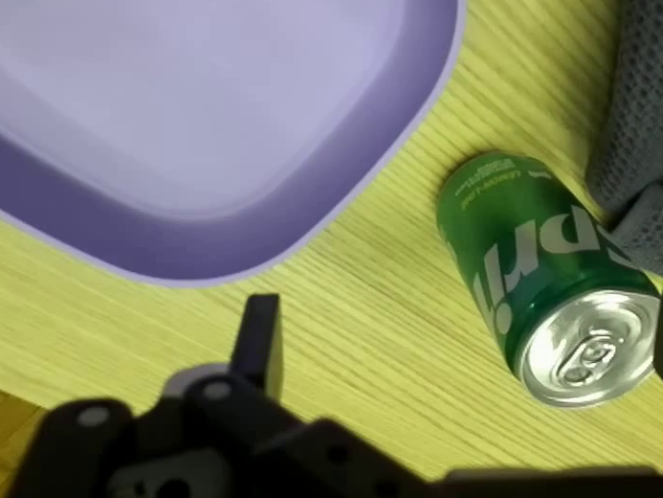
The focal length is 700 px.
> Depth check: is the surface at column 467, row 358 in front of the surface at column 2, row 160 from the camera's point of view?
1) No
2) Yes
1
> Depth check: is the surface at column 321, row 458 in front of the surface at column 223, row 60 from the camera's point of view?
1) Yes
2) No
1
> Depth check: is the surface at column 74, row 207 in front of the surface at column 167, row 464 from the camera's point of view?
1) Yes
2) No
2
> depth from camera for the green Sprite can near column 522, row 248
1) 1176 mm
2) 263 mm
3) 557 mm
2
> depth from camera for the surface at column 40, row 92
1) 172 mm
2) 270 mm
2
> In the actual world, the surface at column 321, row 458 is how far from the green Sprite can near column 522, row 248?
1) 134 mm
2) 188 mm
2
